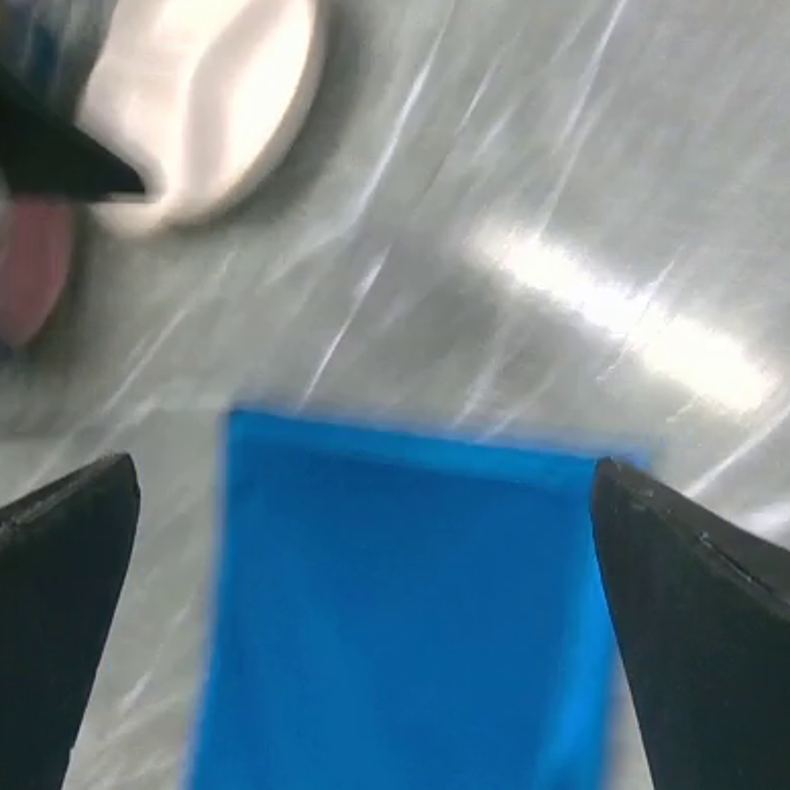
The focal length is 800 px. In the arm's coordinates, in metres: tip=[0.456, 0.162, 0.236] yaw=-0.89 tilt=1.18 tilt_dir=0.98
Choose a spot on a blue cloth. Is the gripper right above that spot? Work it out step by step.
Blue cloth: at (406, 697)
Spot straight below the gripper: (694, 514)
Error right in the image ≈ -0.140 m
Error up in the image ≈ -0.084 m
Image right, in the arm's axes = (cos(yaw), sin(yaw)) = (cos(-0.89), sin(-0.89)) = (0.629, -0.777)
Image up, in the arm's axes = (-sin(yaw), cos(yaw)) = (0.777, 0.629)
Move = error right × image right + error up × image up = -0.140 × (0.629, -0.777) + (-0.084) × (0.777, 0.629) = (-0.153, 0.056) m
Goal = tip + move = (0.456, 0.162) + (-0.153, 0.056) = (0.303, 0.218) m
Distance to move = √((-0.153)² + 0.056²) = 0.163 m
Lined up (within 0.02 m)? 0.163 ≥ 0.02, so no
